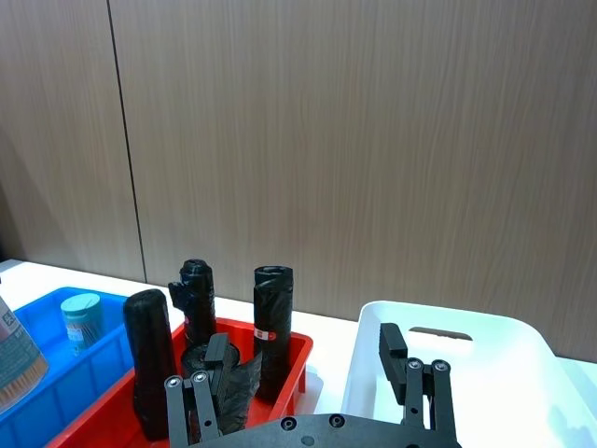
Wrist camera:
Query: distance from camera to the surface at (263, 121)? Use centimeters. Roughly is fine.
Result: Depth: 57 cm.
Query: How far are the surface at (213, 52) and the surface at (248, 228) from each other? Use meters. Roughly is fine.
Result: Approximately 0.29 m.
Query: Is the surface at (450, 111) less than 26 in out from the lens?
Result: Yes.
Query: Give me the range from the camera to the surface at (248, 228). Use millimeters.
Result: Approximately 640 mm.
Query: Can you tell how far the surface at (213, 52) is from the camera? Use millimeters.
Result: Its depth is about 568 mm.
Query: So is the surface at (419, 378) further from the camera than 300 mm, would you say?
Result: No.
